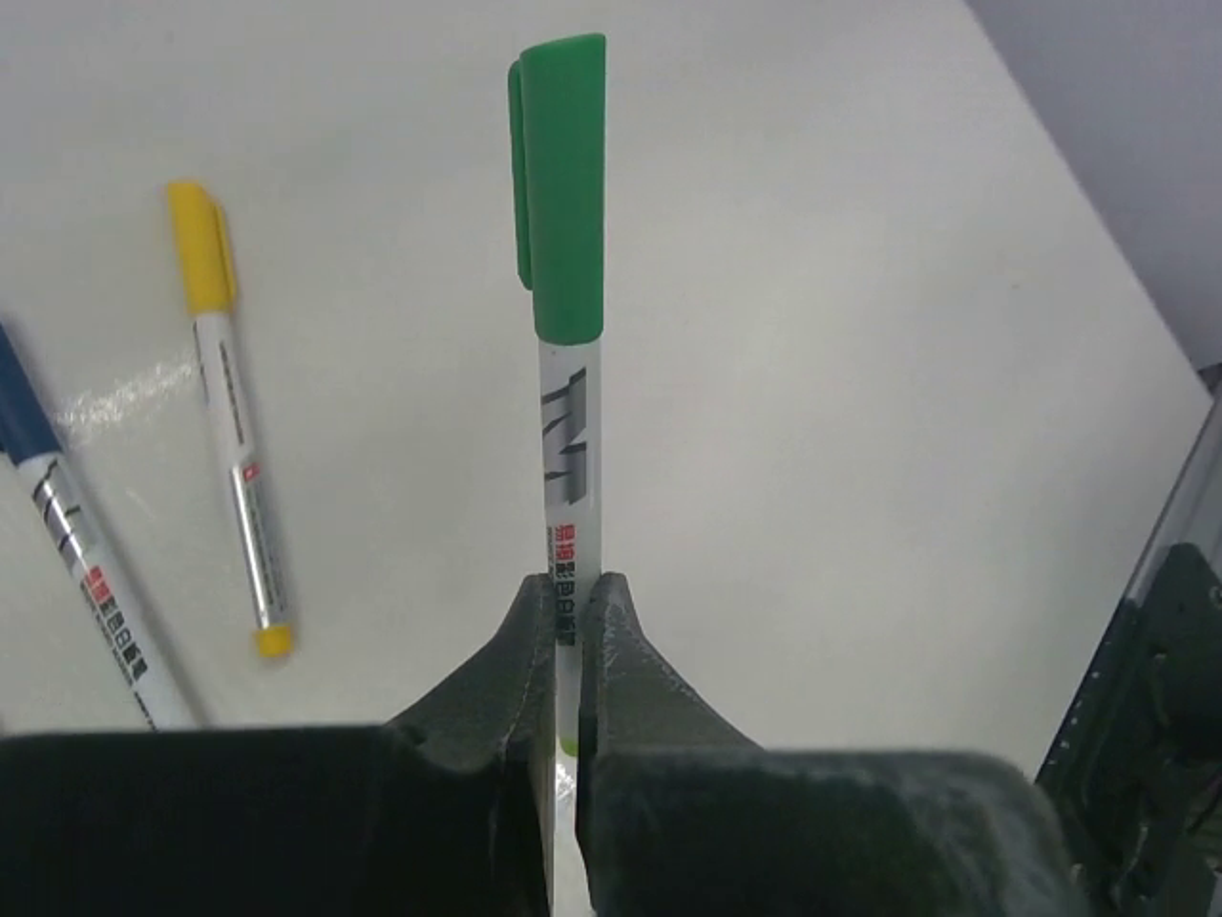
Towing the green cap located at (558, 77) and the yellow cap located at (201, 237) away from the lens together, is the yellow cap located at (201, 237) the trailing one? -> no
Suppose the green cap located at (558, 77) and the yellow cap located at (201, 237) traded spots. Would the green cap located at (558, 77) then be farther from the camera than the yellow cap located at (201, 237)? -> yes
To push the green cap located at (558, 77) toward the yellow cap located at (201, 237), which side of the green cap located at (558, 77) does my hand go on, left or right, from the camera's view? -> right
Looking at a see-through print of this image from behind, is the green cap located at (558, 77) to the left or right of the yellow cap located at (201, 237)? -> left
